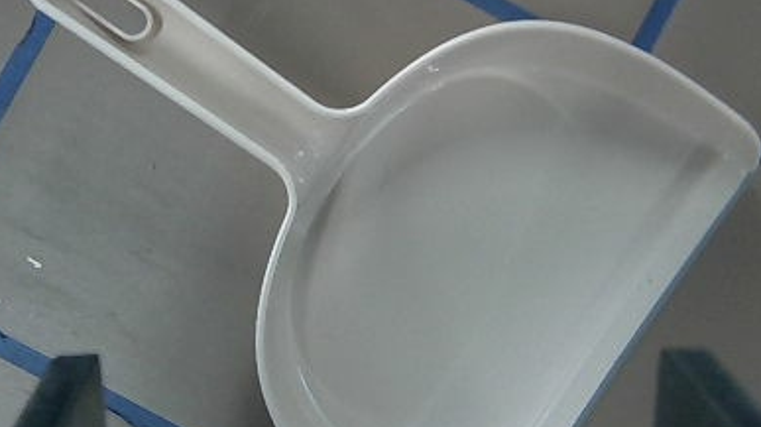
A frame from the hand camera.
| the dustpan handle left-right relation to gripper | left |
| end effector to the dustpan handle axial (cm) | 19.7 |
